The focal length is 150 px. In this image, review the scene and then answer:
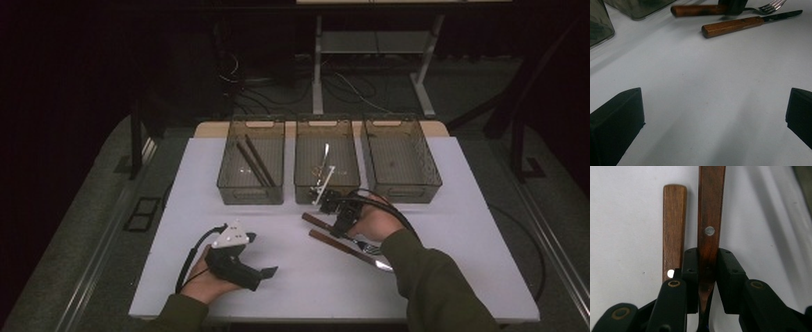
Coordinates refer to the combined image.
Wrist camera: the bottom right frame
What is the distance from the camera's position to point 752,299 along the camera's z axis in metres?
0.059

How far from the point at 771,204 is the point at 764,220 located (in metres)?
0.012

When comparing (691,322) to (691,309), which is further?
(691,322)

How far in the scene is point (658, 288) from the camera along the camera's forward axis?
0.371ft

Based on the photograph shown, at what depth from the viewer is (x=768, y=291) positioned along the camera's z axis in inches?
2.51

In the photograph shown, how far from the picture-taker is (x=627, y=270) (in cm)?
11.0

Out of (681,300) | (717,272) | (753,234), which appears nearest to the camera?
(681,300)

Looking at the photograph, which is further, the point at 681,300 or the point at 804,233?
the point at 804,233

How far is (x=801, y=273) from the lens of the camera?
11.7cm

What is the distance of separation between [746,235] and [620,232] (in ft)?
0.300

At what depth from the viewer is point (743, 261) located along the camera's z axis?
4.48 inches

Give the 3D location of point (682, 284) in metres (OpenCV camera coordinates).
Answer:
(-0.008, 0.016, 0.068)

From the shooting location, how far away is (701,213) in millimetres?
83

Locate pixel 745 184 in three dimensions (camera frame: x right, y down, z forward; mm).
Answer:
(30, -45, 107)

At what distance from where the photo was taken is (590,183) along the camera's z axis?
10.0 centimetres

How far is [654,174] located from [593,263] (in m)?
0.079

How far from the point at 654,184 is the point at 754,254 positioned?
8.8 centimetres
